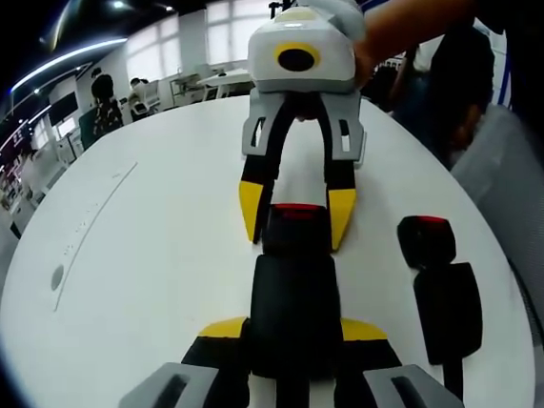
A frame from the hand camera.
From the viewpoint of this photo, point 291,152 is 0.289 metres away.
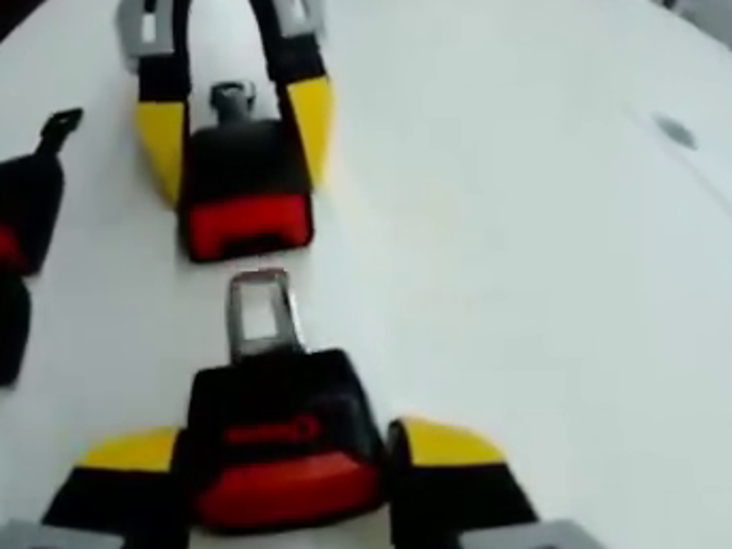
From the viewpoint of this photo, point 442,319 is 0.162 metres away.
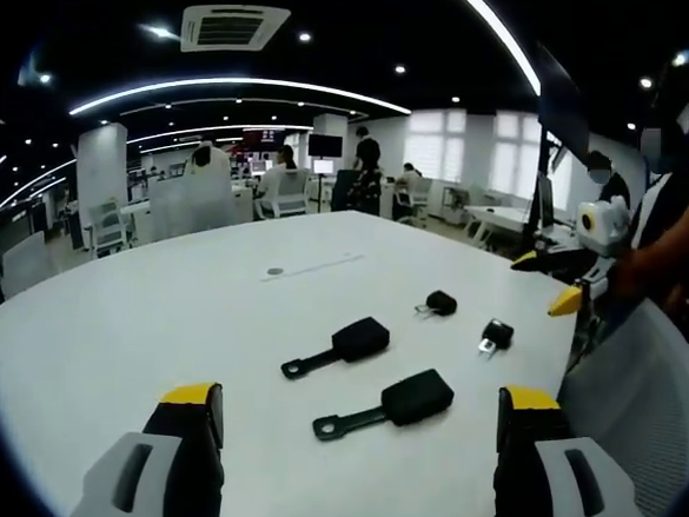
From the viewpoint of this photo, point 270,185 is 2.754 metres away.
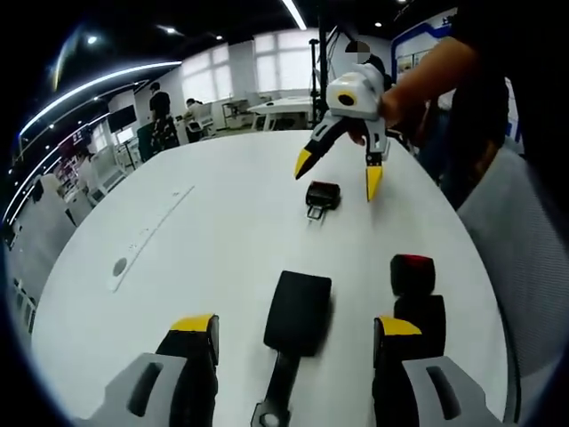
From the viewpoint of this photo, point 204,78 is 2.871 metres away.
